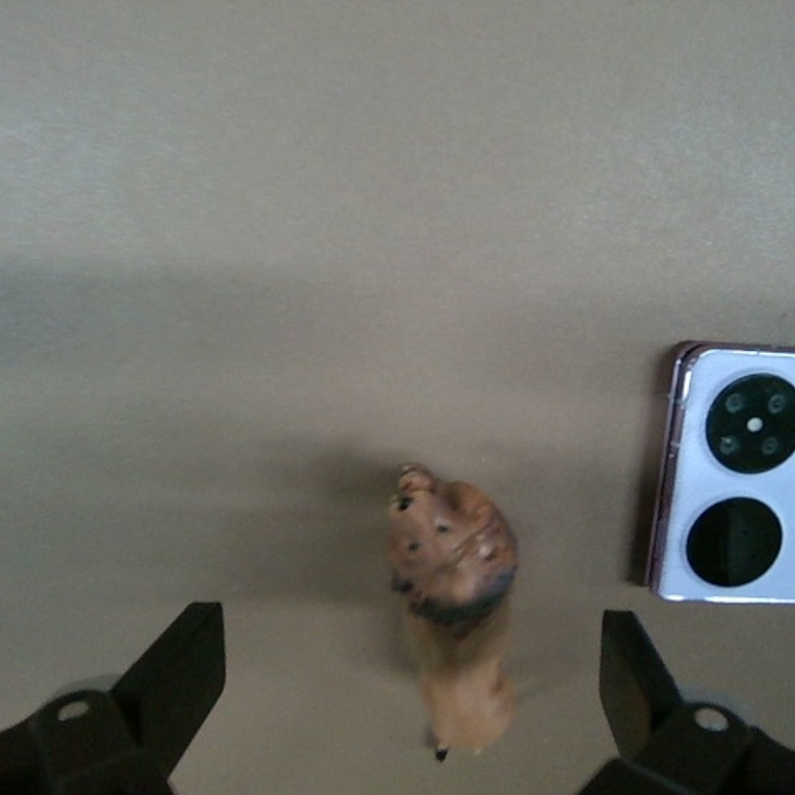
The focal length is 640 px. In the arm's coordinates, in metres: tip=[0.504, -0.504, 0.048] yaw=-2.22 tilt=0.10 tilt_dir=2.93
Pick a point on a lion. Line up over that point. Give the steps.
Lion: pixel (452, 605)
Spot straight below the gripper: (415, 604)
Error right in the picture ≈ 0.011 m
Error up in the picture ≈ 0.001 m
Picture right, in the arm's axes = (cos(yaw), sin(yaw)) = (cos(-2.22), sin(-2.22)) = (-0.605, -0.797)
Picture up, in the arm's axes = (-sin(yaw), cos(yaw)) = (0.797, -0.605)
Move = error right × picture right + error up × picture up = 0.011 × (-0.605, -0.797) + 0.001 × (0.797, -0.605) = (-0.006, -0.009) m
Goal = tip + move = (0.504, -0.504) + (-0.006, -0.009) = (0.498, -0.513) m
Length of the move = √((-0.006)² + (-0.009)²) = 0.011 m
Lined up to begin with (within 0.02 m)? 0.011 < 0.02, so yes
